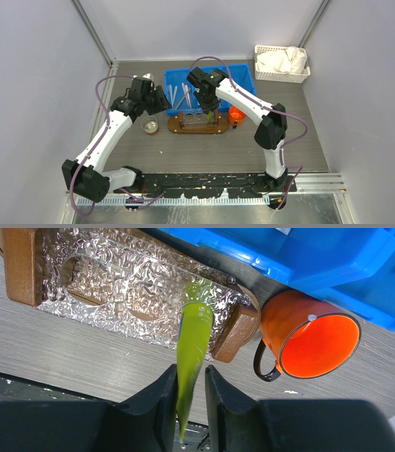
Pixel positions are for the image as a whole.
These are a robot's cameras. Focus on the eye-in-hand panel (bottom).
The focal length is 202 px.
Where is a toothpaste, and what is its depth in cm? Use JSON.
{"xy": [193, 340], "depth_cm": 13.2}
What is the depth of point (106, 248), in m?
0.146
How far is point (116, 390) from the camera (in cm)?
35.4
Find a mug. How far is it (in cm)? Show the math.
Pixel: (288, 321)
Endpoints: (303, 378), (314, 299)
Size in the image = √((314 - 303)² + (378 - 299)²) = 80 px
True size ≈ 9.5 cm
Depth = focal length × true size / size in the image = 202 × 9.5 / 80 = 24.0 cm
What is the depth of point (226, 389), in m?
0.094
